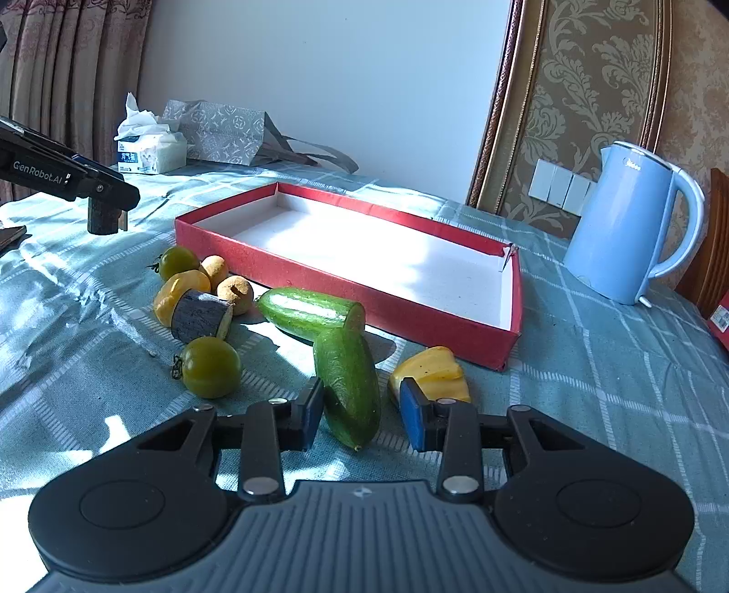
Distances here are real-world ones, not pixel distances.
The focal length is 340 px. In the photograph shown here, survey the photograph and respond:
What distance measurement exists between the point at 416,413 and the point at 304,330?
0.126 m

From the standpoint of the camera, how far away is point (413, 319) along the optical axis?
0.231m

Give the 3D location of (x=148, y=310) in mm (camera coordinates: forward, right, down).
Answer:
(220, -159, 6)

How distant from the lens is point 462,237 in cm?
37.8

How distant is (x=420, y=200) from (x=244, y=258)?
1.393ft

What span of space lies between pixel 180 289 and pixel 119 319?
0.182 feet

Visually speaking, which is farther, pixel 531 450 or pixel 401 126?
pixel 401 126

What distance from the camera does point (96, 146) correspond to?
0.824 metres

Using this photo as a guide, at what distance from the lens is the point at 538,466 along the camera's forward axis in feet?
0.187

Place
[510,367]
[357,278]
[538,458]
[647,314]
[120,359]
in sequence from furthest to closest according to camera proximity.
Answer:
1. [647,314]
2. [357,278]
3. [510,367]
4. [120,359]
5. [538,458]

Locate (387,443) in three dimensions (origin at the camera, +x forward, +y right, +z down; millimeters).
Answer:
(167, 14, 73)

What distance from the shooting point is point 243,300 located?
226 millimetres

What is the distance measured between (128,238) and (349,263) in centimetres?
24.1

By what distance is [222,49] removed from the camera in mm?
778

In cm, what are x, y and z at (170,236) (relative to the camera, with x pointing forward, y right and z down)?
(31.4, -20.1, -7.0)

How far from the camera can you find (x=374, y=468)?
5.97 inches

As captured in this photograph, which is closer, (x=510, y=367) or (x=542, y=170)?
(x=510, y=367)

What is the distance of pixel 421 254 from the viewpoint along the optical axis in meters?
0.373

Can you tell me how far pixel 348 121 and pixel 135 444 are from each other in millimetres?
878

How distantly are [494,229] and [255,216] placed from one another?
388mm

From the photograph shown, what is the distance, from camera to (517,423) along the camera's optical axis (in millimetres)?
78

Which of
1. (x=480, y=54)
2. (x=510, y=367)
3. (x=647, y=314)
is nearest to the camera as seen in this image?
(x=510, y=367)

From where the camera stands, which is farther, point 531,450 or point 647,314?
point 647,314
